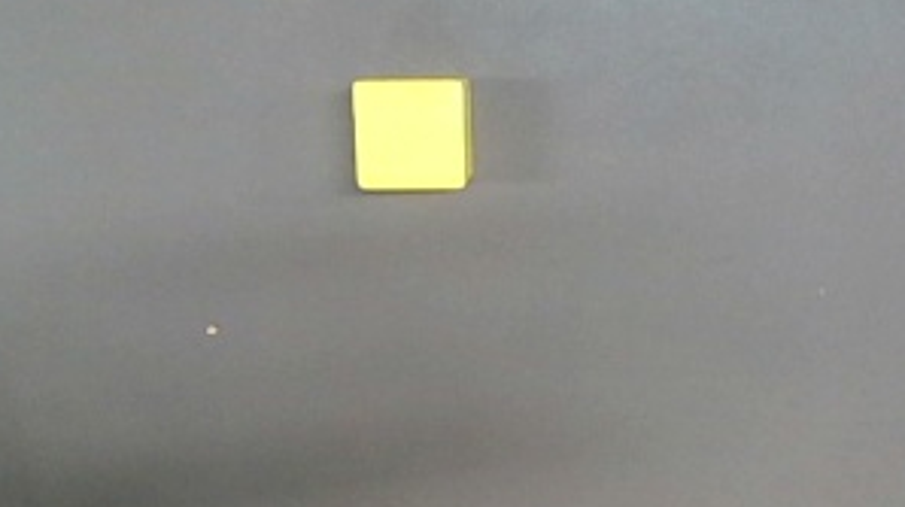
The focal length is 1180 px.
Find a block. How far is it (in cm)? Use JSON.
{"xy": [411, 138], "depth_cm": 52.6}
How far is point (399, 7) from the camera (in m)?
0.56
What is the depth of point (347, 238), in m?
0.59
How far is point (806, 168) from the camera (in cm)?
58.8
